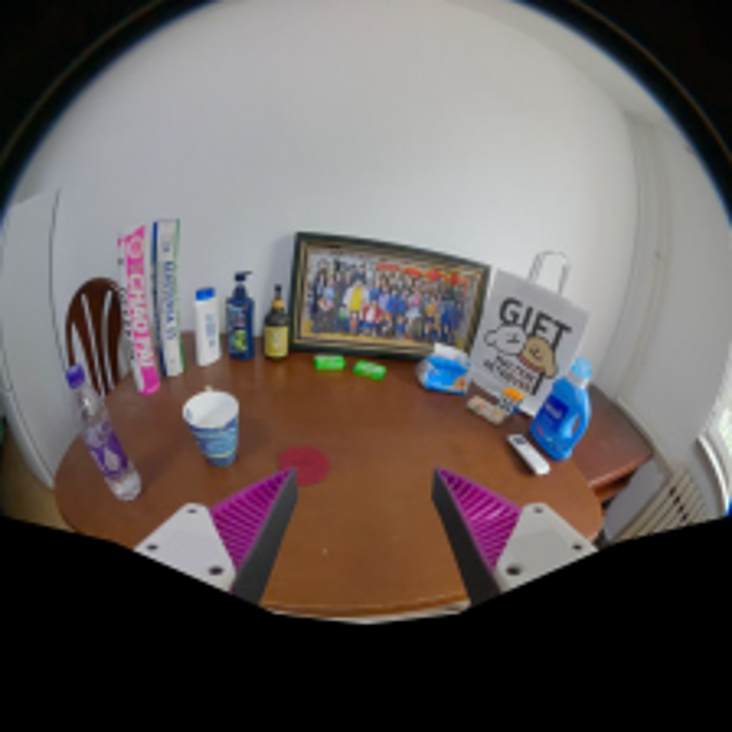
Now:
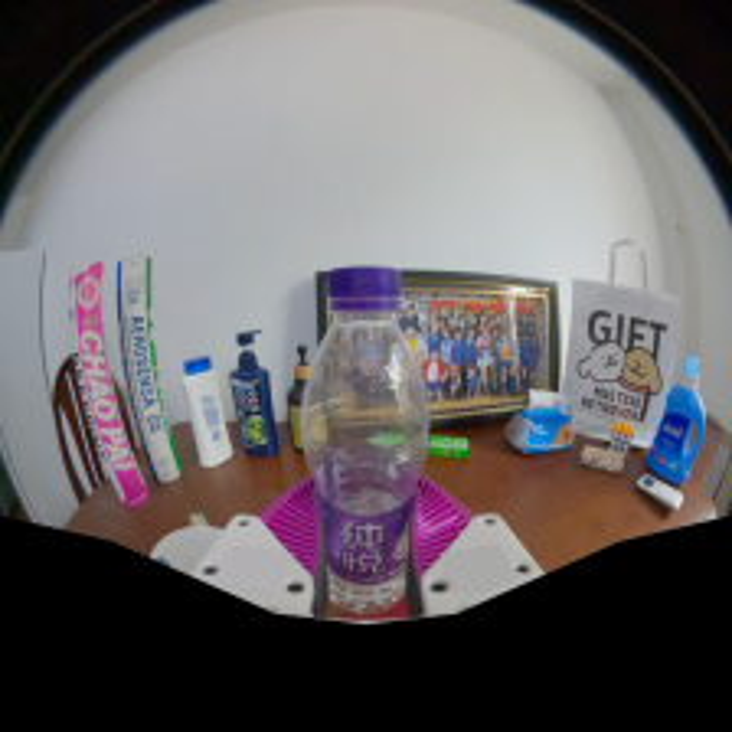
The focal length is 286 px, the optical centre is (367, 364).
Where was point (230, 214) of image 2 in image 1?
[237, 175]
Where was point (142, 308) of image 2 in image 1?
[171, 255]
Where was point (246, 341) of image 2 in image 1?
[241, 279]
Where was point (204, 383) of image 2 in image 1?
[208, 306]
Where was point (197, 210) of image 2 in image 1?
[210, 169]
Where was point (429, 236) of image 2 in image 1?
[390, 213]
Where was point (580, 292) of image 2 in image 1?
[500, 280]
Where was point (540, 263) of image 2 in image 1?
[484, 247]
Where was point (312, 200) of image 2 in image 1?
[302, 174]
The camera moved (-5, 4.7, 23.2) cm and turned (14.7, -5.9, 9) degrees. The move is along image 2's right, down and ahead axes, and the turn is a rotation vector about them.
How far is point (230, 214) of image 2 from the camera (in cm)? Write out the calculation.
Match in image 1: (237, 175)
Lens distortion: too large to triangulate
Estimated depth ~ 55.3 cm
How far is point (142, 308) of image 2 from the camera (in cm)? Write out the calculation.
Match in image 1: (171, 255)
Lens distortion: too large to triangulate
Estimated depth ~ 32.9 cm
